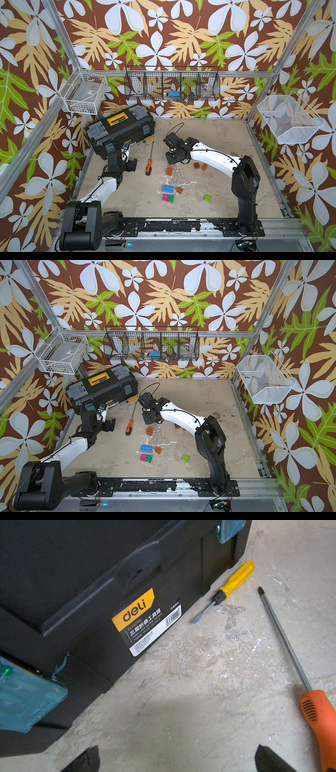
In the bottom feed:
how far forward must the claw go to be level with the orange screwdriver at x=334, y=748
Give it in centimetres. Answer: 2.7 cm
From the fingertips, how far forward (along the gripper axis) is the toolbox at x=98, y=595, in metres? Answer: 0.063 m
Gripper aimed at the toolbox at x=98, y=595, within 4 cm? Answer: no
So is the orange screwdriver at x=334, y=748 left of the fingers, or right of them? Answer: right
